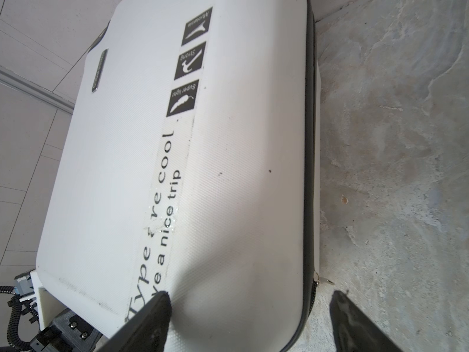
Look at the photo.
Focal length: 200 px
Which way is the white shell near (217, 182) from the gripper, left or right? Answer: Left
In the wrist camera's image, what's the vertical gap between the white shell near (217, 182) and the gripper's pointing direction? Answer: 43 millimeters up
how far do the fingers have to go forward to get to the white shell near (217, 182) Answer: 35 millimeters
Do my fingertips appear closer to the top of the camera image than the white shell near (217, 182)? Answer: No
